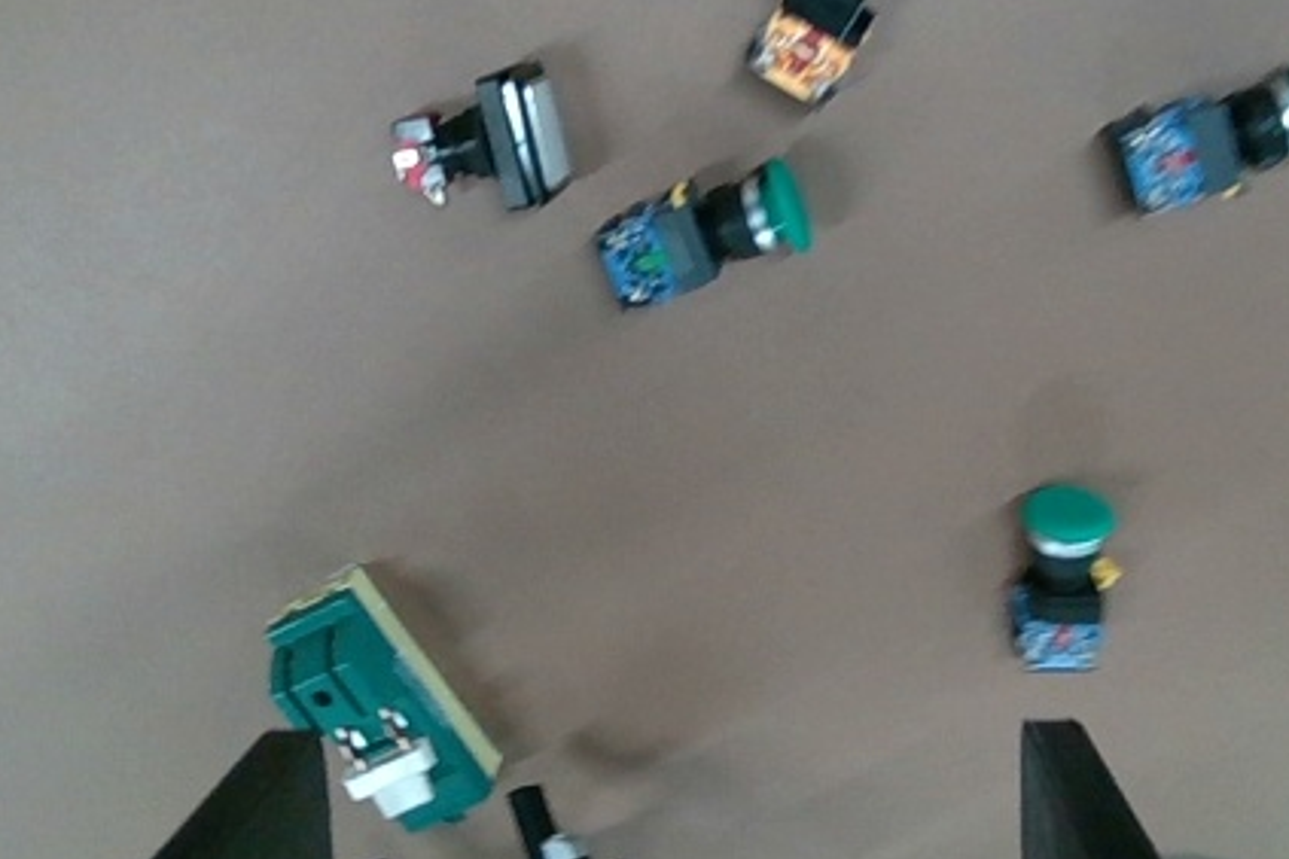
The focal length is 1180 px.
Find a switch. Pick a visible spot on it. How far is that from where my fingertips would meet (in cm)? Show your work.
Where the fingertips would meet: at (676, 744), depth ≈ 16.4 cm
Switch: at (382, 699), depth ≈ 49.9 cm
Ahead = object depth − fingertip depth = 49.9 − 16.4 = 33.5 cm
Right of the fingertips ≈ -14.7 cm
Down from the fingertips ≈ 10.3 cm
Total distance = √(ahead² + right² + down²) = √(33.5² + (-14.7)² + 10.3²) = 38.0 cm
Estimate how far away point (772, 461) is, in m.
0.505
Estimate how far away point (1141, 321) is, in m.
0.483
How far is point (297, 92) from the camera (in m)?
0.454
